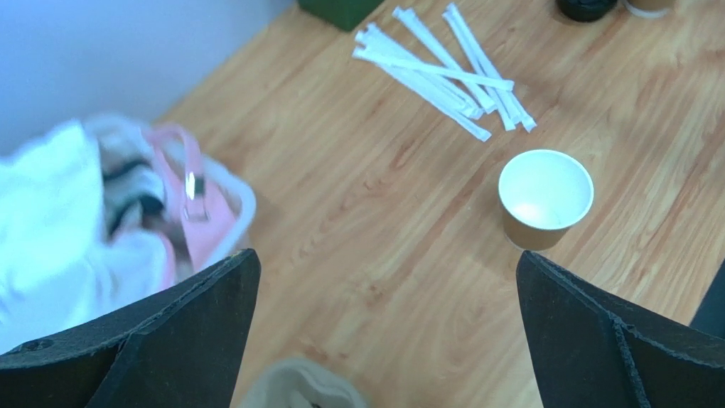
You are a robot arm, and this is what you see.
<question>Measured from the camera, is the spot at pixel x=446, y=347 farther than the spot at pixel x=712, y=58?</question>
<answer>Nope</answer>
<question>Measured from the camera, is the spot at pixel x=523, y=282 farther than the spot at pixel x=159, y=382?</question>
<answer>Yep</answer>
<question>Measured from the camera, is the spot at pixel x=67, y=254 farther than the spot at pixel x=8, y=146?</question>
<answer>Nope</answer>
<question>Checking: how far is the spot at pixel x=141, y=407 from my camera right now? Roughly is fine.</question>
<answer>8 cm</answer>
